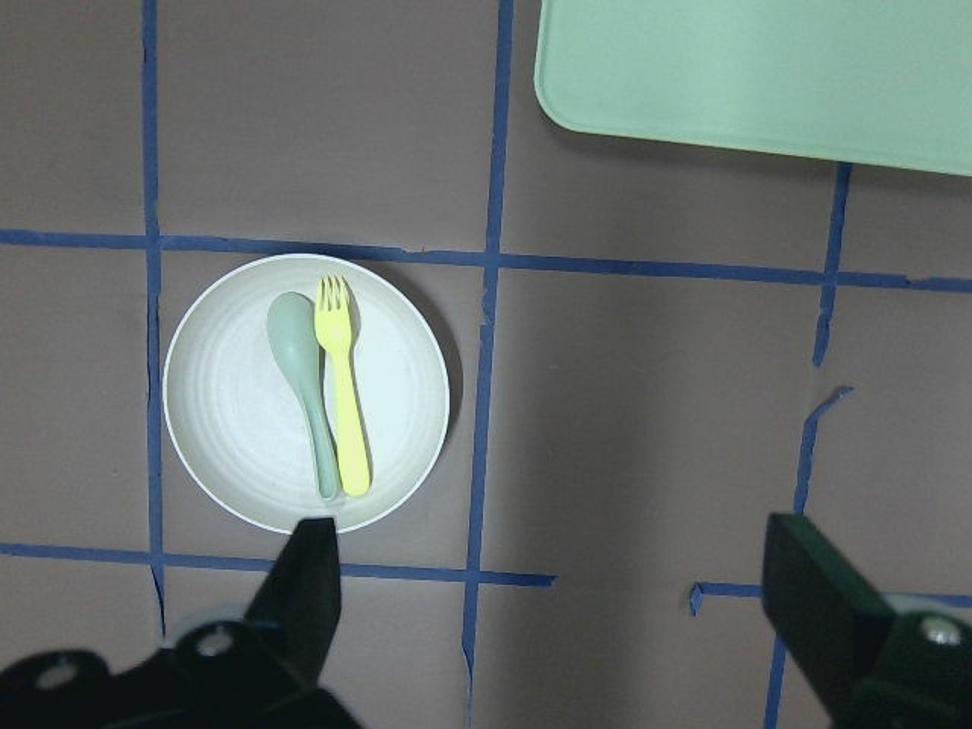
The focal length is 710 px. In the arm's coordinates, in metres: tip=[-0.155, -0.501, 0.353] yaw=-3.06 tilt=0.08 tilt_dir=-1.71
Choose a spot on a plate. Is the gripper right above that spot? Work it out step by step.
Plate: pixel (230, 412)
Going straight down, the gripper lands at: (517, 353)
Gap right in the picture ~ -0.209 m
Gap up in the picture ~ -0.040 m
Picture right, in the arm's axes = (cos(yaw), sin(yaw)) = (cos(-3.06), sin(-3.06)) = (-0.997, -0.082)
Picture up, in the arm's axes = (-sin(yaw), cos(yaw)) = (0.082, -0.997)
Move = gap right * picture right + gap up * picture up = -0.209 * (-0.997, -0.082) + (-0.040) * (0.082, -0.997) = (0.205, 0.057) m
Target = tip + move = (-0.155, -0.501) + (0.205, 0.057) = (0.050, -0.444) m
Distance to move = sqrt(0.205**2 + 0.057**2) = 0.213 m
Lined up (within 0.02 m)? 0.213 >= 0.02, so no
